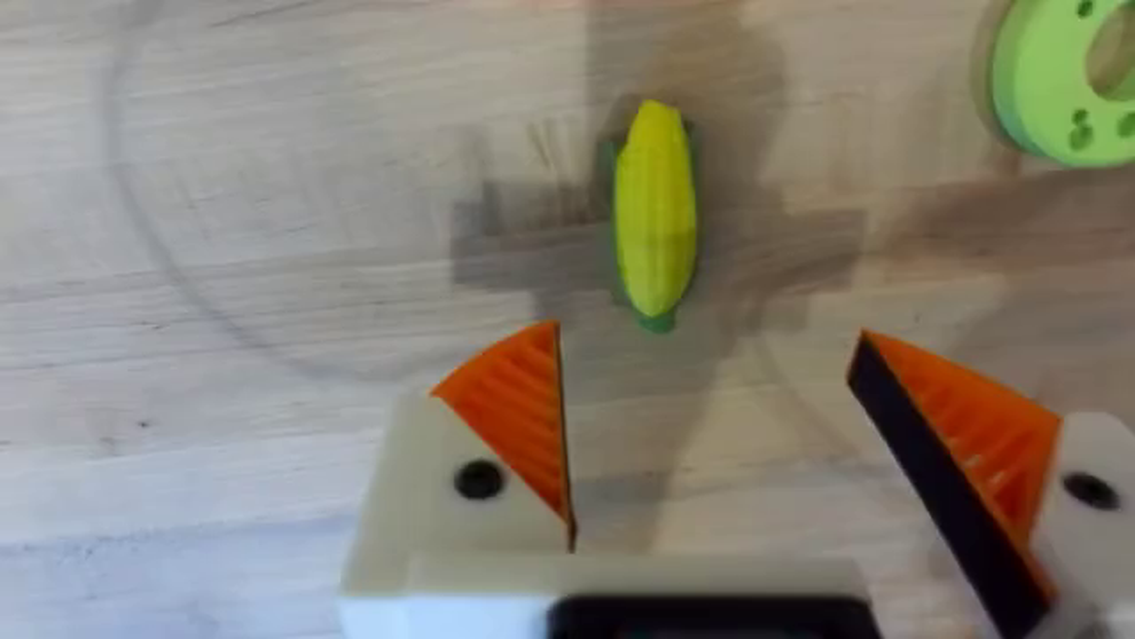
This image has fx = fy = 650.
[request] Is the vegetable small enough across to fit a 2.3 inches opening?
[reply] Yes.
[request] How much does the vegetable measure along its longest side? Say it as you would aloud.
[reply] Four inches.
[request] How far is the vegetable from me, looking through this camera? Say it as you would aloud.
[reply] Ten inches.
